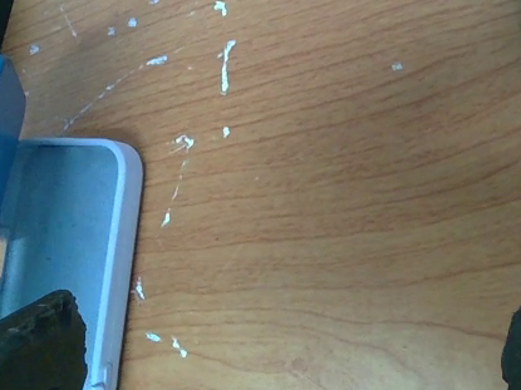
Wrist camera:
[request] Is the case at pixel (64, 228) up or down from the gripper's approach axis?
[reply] down
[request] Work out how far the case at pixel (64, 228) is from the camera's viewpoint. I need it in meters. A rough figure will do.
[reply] 0.20
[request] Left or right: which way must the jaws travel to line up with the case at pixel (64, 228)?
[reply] left
